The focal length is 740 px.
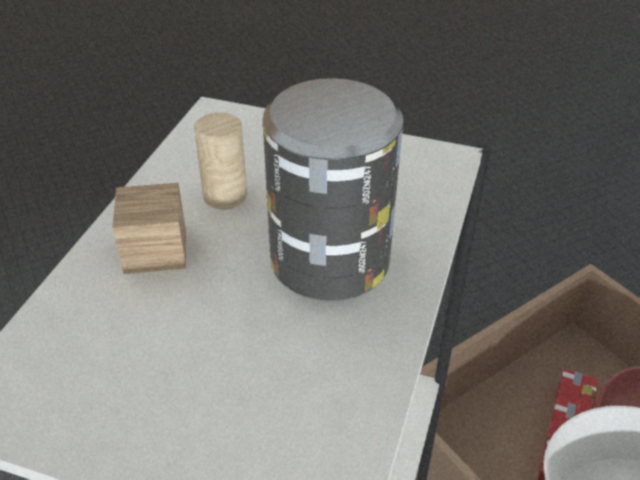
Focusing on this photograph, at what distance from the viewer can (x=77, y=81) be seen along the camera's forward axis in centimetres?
173.6

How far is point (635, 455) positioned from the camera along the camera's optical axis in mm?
884

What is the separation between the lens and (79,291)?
0.44 meters

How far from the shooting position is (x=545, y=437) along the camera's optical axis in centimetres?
102.3

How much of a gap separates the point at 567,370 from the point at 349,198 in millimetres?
793

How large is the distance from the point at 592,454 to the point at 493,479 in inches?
5.61

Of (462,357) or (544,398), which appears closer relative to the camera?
(462,357)

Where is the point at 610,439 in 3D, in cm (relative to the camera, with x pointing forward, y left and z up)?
(87.8, -34.6, -23.7)

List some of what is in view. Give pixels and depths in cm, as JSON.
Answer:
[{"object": "block", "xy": [150, 228], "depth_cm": 43.1}]

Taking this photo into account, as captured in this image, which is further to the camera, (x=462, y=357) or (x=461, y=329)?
(x=461, y=329)

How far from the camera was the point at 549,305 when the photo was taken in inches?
42.55

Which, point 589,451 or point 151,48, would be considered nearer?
point 589,451

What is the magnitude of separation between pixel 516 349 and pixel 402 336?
0.74 metres

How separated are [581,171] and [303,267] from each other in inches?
47.38

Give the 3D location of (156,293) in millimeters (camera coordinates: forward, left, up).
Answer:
(440, 97, -32)

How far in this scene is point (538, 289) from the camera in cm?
123.9

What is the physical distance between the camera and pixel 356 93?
0.40m

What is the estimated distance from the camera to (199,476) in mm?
351
